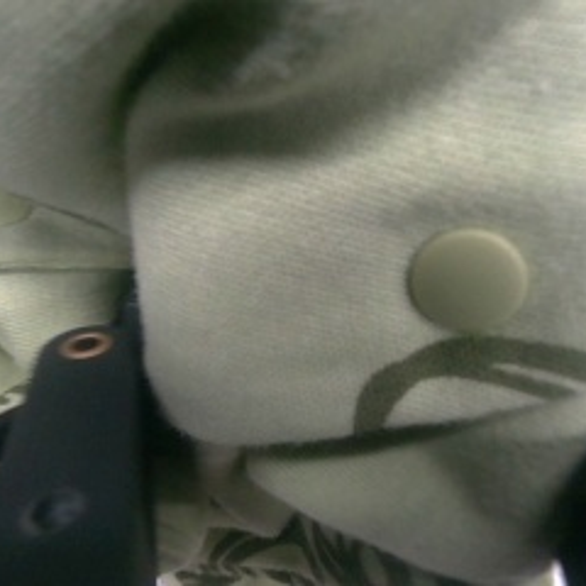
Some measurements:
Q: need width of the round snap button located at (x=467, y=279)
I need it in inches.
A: 0.5 inches
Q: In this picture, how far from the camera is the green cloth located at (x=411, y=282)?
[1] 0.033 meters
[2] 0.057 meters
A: [2] 0.057 meters
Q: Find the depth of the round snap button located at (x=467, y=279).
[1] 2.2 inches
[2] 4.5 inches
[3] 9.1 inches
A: [1] 2.2 inches
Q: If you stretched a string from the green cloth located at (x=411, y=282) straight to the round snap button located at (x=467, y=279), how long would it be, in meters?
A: 0.006 meters
